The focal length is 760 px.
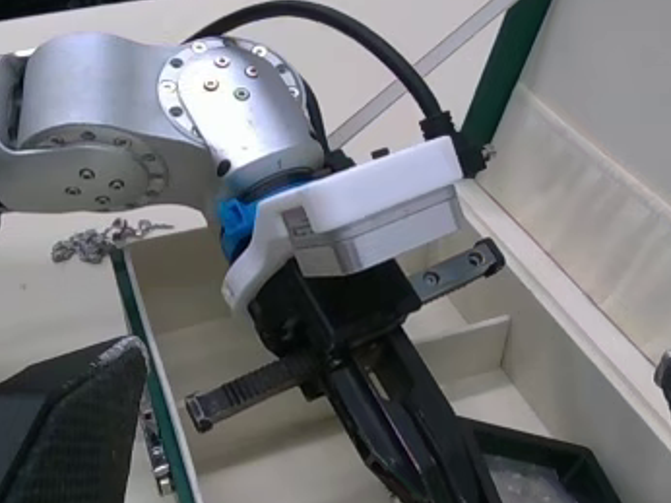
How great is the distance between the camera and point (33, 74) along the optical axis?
0.896ft

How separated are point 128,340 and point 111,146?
0.597 ft

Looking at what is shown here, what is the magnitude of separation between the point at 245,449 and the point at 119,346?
9.24 inches

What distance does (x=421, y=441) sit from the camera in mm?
245

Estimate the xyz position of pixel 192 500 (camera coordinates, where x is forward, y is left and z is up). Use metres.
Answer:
(0.242, 0.046, -0.081)

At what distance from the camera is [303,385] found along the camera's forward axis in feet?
0.849

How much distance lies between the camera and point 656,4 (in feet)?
0.979

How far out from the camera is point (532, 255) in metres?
0.345

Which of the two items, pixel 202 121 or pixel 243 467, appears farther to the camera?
pixel 243 467

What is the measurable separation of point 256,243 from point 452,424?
0.290 ft

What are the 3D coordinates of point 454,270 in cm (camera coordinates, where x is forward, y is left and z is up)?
(26.7, -4.2, -0.7)

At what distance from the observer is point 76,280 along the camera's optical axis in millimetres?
412

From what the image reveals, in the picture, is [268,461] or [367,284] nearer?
[367,284]

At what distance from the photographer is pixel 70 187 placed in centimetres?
28.3

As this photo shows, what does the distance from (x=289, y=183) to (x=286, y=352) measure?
59 mm

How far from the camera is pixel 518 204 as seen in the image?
36.8cm

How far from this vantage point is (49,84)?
0.267 m

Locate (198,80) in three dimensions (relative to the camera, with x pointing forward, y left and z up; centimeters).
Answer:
(27.7, 4.9, 6.0)

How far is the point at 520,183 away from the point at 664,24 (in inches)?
3.85

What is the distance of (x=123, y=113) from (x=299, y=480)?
6.24 inches
